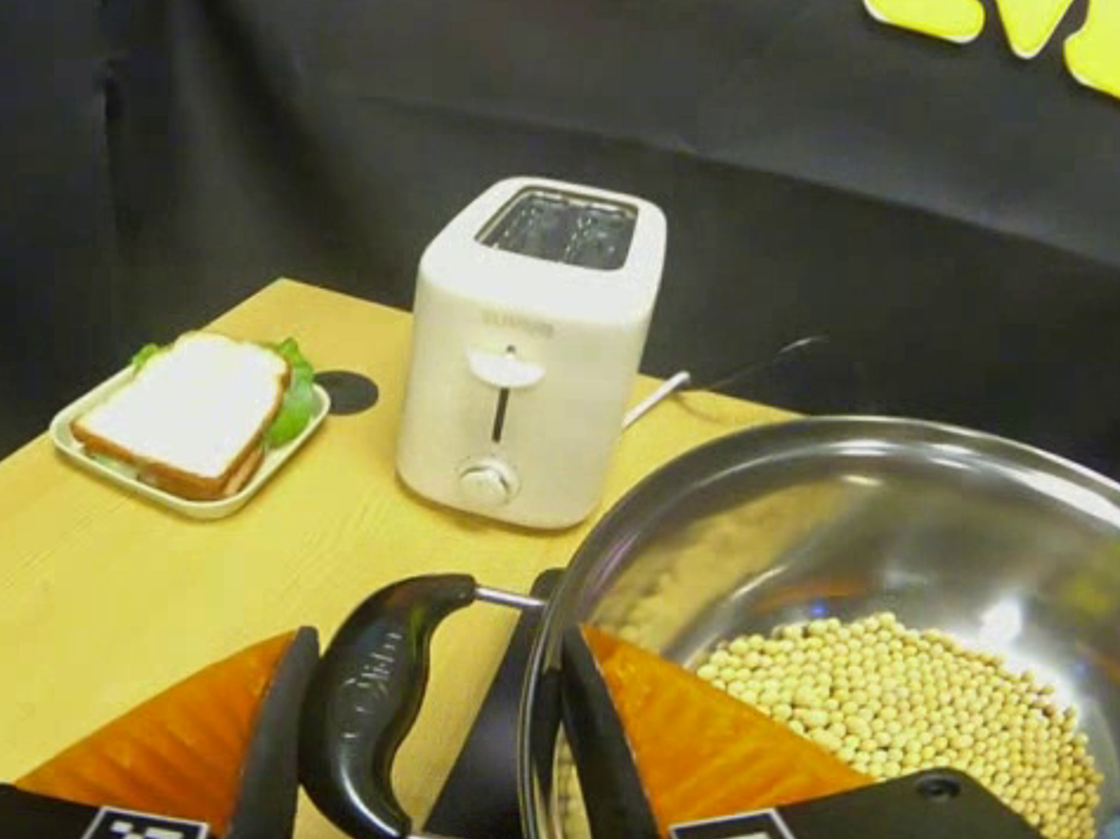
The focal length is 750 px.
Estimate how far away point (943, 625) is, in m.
0.213
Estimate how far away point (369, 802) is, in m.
0.098
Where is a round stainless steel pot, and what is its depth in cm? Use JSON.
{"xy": [967, 566], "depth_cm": 22.0}
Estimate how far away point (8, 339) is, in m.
0.652
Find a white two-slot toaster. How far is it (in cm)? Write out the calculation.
Pixel: (530, 353)
Edge pixels: (414, 323), (637, 376)
Size in the image = √((637 - 414)² + (376 - 323)²) = 229 px
Real size ≈ 11.7 cm
Distance from the camera = focal length · real size / size in the image = 750 · 11.7 / 229 = 38.3 cm
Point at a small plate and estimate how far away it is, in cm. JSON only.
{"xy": [183, 506], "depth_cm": 37.1}
